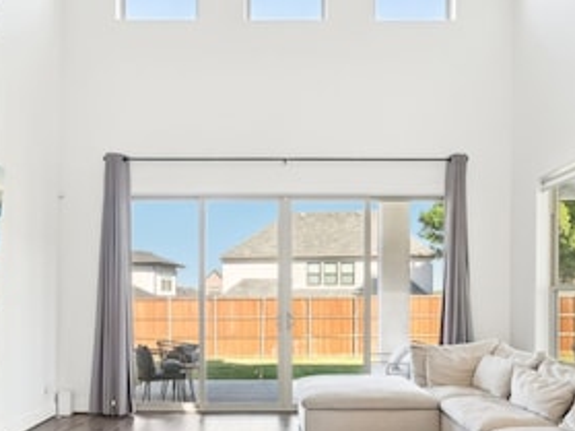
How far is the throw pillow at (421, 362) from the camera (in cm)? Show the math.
Opposite edges: (420, 343), (418, 385)
Real size ≈ 37.4 cm
Size in pixels = sqrt((420 - 418)^2 + (385 - 343)^2) = 42 px
Focal length ≈ 670 px
Distance from the camera = focal length * real size / size in pixels = 670 * 37.4 / 42 = 596.6 cm
